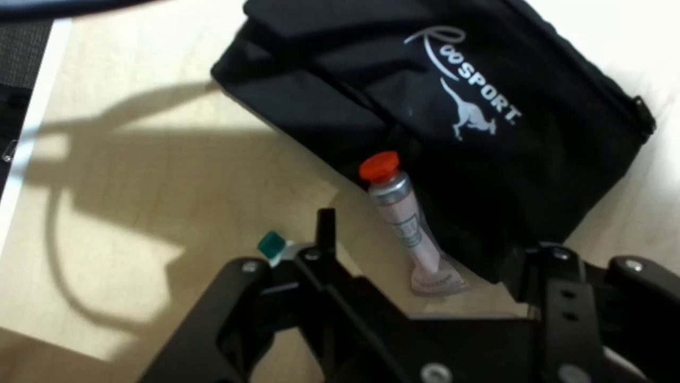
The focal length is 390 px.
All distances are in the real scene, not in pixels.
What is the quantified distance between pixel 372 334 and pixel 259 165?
120mm

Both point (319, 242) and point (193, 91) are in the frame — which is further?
point (193, 91)

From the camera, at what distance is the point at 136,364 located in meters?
0.202

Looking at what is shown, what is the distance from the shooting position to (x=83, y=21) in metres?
0.169

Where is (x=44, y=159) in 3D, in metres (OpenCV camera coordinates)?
(-0.137, -0.015, 0.180)

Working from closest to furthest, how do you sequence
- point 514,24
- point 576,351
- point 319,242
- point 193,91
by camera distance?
point 576,351 < point 319,242 < point 514,24 < point 193,91

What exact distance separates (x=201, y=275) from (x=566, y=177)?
0.177m

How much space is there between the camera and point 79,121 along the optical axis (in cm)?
17.8

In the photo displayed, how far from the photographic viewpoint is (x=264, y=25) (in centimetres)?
16.2

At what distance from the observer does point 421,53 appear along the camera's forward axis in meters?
0.162

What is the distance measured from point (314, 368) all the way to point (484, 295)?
9.7 cm

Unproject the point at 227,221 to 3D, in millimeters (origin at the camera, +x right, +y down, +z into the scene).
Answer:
(-56, 14, 189)

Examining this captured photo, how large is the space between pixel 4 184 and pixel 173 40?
106mm

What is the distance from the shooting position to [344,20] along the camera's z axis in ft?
0.517

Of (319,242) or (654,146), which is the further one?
(654,146)

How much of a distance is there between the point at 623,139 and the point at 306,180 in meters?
0.139

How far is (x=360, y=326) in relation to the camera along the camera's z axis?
3.30 inches

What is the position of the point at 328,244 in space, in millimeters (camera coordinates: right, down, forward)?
(-5, 17, 132)

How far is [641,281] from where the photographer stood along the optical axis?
0.108 meters

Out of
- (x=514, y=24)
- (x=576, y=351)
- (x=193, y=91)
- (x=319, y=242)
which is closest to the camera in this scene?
(x=576, y=351)

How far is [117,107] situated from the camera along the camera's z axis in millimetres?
177

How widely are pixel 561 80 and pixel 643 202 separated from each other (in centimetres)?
8.5
